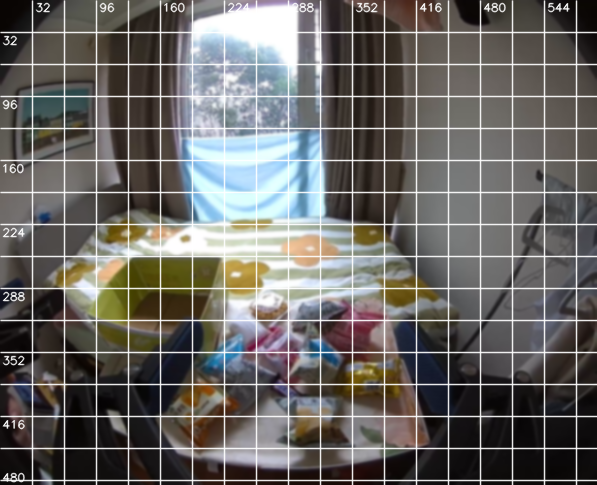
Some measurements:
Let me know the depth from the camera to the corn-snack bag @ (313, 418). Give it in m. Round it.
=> About 0.27 metres.
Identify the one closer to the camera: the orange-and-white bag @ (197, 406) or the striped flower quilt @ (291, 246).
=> The orange-and-white bag.
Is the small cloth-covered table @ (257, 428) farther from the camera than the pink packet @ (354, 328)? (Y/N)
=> N.
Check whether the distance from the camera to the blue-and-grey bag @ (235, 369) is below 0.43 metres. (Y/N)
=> Y.
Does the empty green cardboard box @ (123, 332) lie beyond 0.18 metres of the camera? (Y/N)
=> Y.
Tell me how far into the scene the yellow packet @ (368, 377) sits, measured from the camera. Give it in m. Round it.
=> About 0.36 metres.
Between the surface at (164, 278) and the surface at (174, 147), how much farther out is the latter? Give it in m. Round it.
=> About 0.73 metres.
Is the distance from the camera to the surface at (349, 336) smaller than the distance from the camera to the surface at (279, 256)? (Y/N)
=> Y.
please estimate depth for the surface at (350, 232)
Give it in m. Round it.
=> About 1.33 metres.
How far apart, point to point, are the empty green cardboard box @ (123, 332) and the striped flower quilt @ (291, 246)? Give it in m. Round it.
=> About 0.94 metres.
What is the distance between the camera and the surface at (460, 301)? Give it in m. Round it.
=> About 0.78 metres.
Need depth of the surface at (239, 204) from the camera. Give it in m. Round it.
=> About 1.69 metres.
